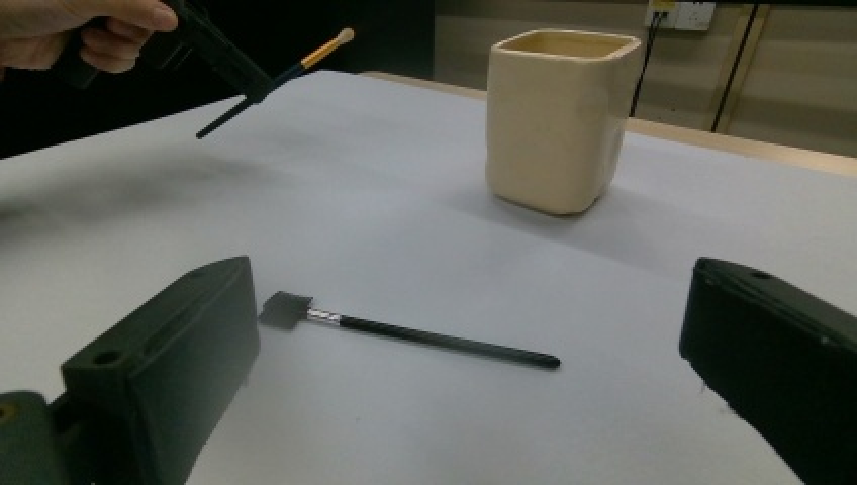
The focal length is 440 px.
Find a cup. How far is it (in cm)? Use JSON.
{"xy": [562, 73], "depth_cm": 26.0}
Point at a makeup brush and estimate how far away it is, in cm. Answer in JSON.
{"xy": [277, 79], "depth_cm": 36.4}
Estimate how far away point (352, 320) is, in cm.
24.1
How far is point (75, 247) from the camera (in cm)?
31.3
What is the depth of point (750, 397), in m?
0.074
